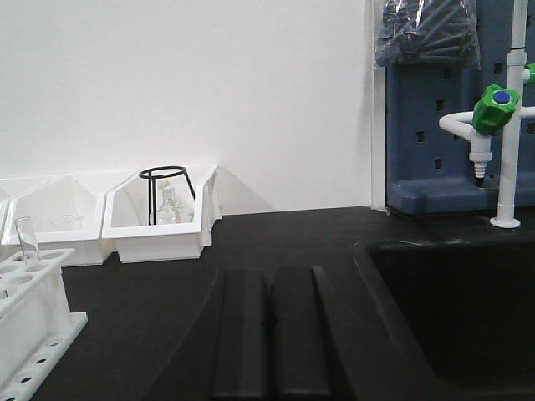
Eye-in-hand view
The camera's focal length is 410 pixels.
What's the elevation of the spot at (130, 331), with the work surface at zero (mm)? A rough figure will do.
Its height is 0 millimeters.
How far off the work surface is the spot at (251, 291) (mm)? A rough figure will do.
Its height is 228 millimeters.
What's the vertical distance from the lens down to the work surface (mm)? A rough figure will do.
The camera is at 277 millimeters.
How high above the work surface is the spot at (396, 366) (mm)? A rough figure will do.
It's 228 millimeters up.
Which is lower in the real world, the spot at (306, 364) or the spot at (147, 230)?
The spot at (147, 230) is lower.
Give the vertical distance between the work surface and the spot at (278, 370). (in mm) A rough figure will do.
Its height is 227 millimeters.
